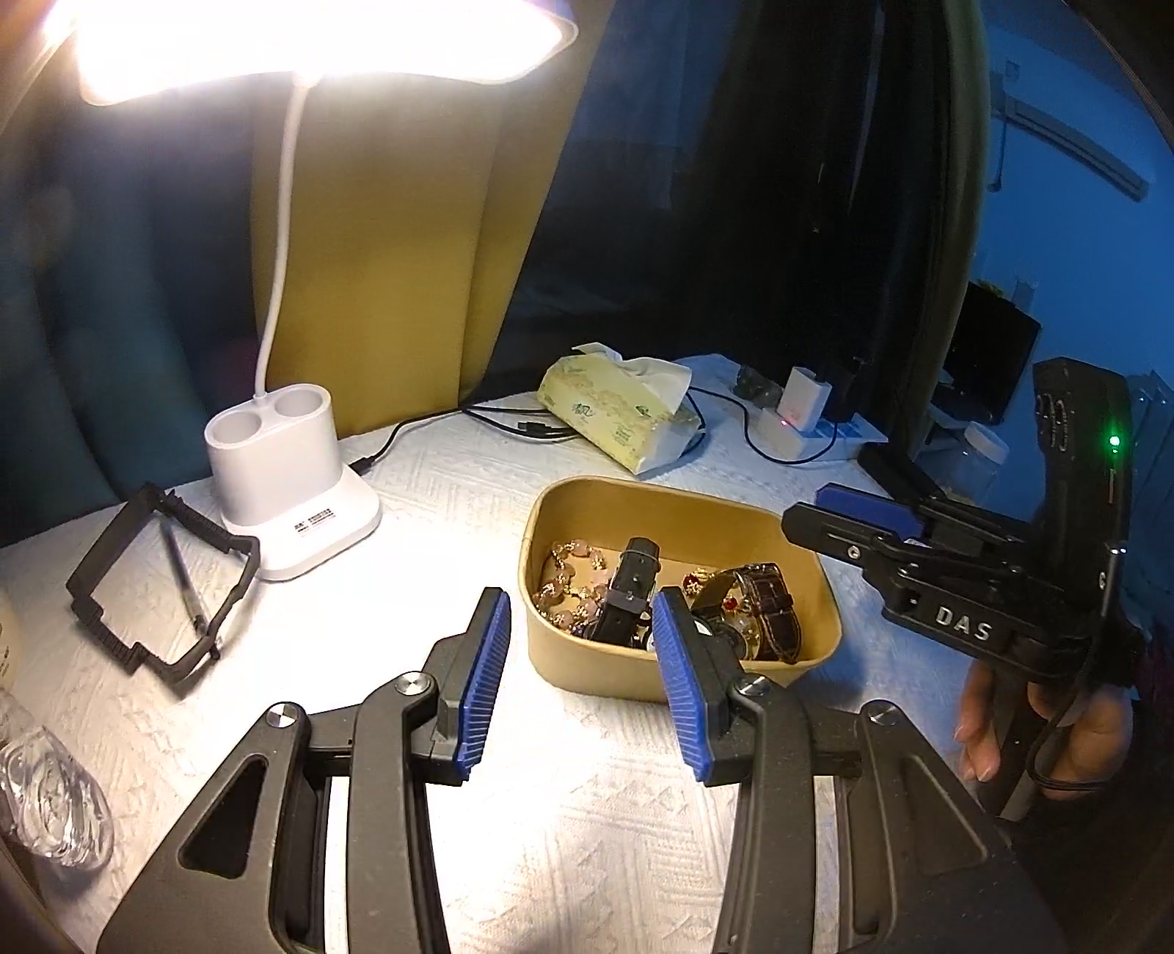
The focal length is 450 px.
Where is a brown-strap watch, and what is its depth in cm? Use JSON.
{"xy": [768, 601], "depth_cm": 18.5}
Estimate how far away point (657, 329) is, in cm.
56.6
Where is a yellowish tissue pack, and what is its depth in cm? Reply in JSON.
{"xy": [629, 409], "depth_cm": 34.5}
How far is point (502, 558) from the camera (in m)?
0.272
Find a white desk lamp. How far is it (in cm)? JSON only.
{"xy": [287, 488], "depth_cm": 23.8}
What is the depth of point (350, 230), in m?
0.234
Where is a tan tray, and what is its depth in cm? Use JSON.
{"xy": [695, 528], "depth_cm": 27.3}
